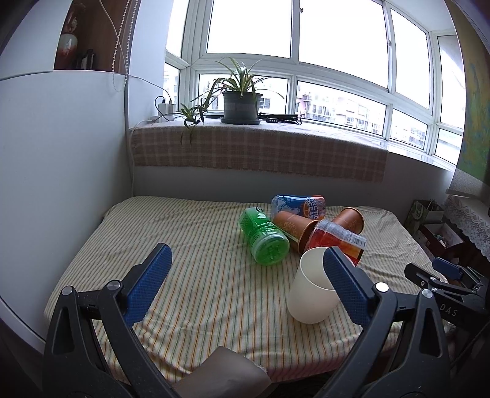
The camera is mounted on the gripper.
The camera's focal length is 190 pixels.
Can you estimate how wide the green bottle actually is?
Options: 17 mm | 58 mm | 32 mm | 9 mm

58 mm

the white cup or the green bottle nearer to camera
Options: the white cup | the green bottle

the white cup

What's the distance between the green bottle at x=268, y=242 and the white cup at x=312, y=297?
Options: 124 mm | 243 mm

124 mm

